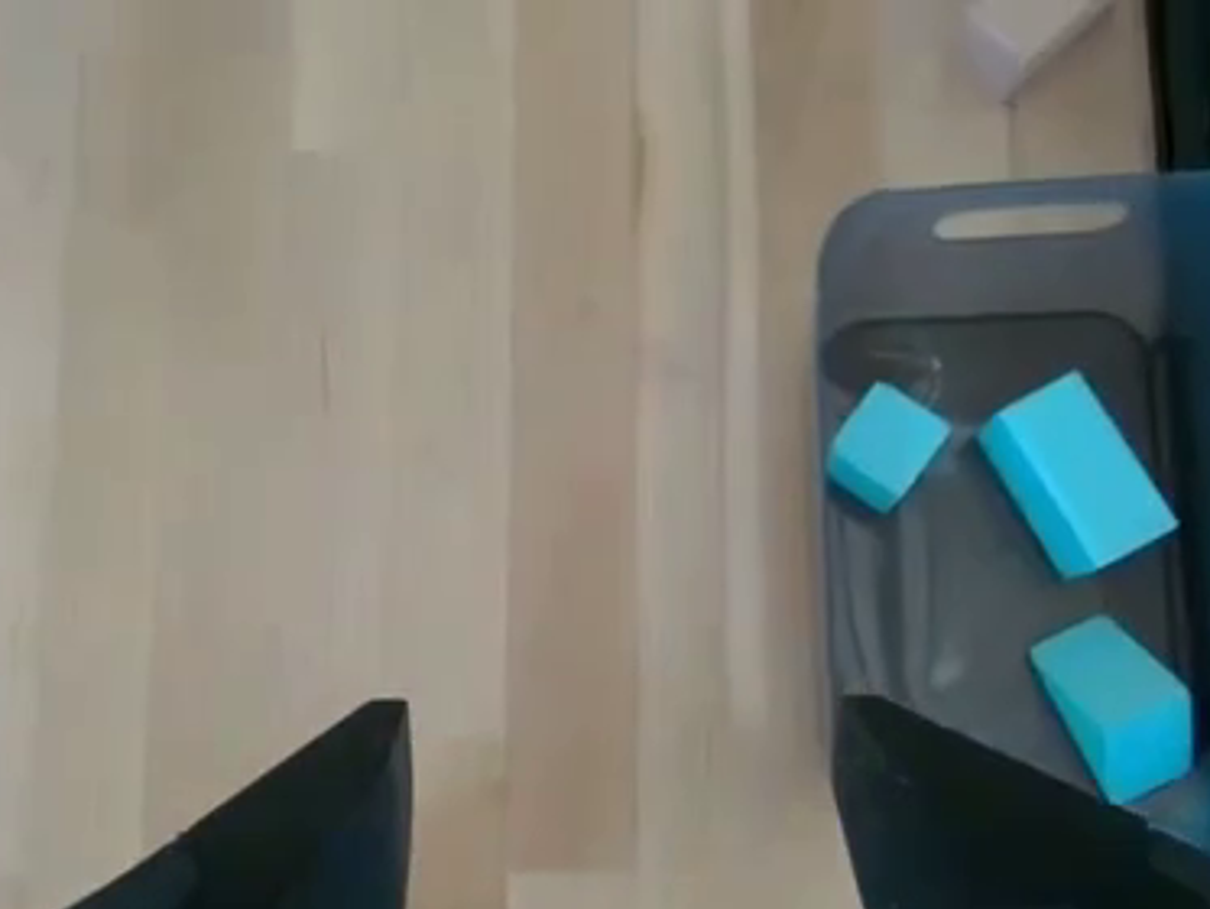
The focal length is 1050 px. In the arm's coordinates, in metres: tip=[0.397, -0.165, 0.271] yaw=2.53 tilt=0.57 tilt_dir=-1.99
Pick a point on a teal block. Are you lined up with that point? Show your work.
Teal block: at (1120, 696)
Going straight down, the gripper lands at: (643, 790)
Offset right in the image ~ 0.160 m
Offset up in the image ~ 0.031 m
Image right, in the arm's axes = (cos(yaw), sin(yaw)) = (cos(2.53), sin(2.53)) = (-0.819, 0.574)
Image up, in the arm's axes = (-sin(yaw), cos(yaw)) = (-0.574, -0.819)
Move = offset right * image right + offset up * image up = 0.160 * (-0.819, 0.574) + 0.031 * (-0.574, -0.819) = (-0.149, 0.066) m
Target = tip + move = (0.397, -0.165) + (-0.149, 0.066) = (0.248, -0.099) m
Distance to move = sqrt((-0.149)**2 + 0.066**2) = 0.163 m
Lined up (within 0.02 m)? 0.163 >= 0.02, so no
